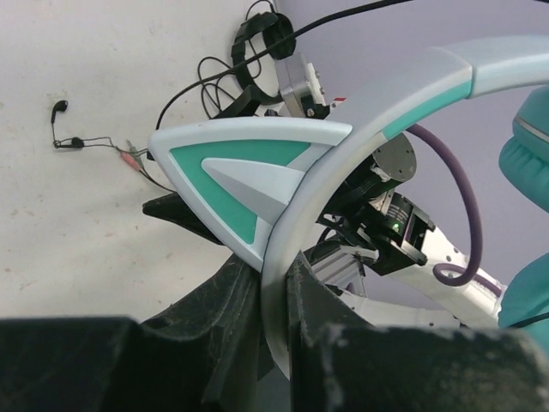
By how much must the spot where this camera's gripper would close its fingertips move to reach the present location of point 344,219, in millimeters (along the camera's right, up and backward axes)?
(71, 5, -221)

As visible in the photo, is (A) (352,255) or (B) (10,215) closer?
(A) (352,255)

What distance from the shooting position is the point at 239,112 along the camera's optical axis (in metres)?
0.342

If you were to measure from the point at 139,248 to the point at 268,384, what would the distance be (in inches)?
13.73

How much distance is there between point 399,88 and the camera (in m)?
0.092

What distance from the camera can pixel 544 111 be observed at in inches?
4.07

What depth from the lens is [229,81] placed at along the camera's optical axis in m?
0.721

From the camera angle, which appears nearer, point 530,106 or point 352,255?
point 530,106

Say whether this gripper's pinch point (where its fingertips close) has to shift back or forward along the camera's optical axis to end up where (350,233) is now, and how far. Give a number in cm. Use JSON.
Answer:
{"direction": "forward", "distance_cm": 21.5}

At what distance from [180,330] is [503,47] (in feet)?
0.317

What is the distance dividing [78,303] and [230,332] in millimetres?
490

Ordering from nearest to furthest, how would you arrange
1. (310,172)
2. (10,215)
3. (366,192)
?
(310,172) → (366,192) → (10,215)

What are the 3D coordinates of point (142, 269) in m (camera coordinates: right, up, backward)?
(-0.194, -0.093, -0.552)

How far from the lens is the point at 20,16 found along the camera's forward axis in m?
0.487

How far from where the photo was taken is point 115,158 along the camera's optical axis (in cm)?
54.7

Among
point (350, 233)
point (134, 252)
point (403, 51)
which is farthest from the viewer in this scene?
point (403, 51)

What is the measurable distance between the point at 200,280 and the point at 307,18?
0.644 m

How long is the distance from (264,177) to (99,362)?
74 mm

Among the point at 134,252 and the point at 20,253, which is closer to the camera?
the point at 20,253

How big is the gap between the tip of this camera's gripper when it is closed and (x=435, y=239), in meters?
0.298

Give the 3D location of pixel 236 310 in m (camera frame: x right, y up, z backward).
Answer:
(-0.009, -0.024, -0.085)

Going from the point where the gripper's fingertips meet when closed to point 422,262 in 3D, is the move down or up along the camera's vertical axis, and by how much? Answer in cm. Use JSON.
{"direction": "down", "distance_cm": 3.8}

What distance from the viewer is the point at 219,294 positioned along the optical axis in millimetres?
93

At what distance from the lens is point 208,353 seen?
5.6 cm

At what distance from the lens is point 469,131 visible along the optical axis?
685 mm

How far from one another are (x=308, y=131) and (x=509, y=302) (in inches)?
5.51

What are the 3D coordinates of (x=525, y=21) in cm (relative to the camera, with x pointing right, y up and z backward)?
(41.2, 30.3, -59.2)
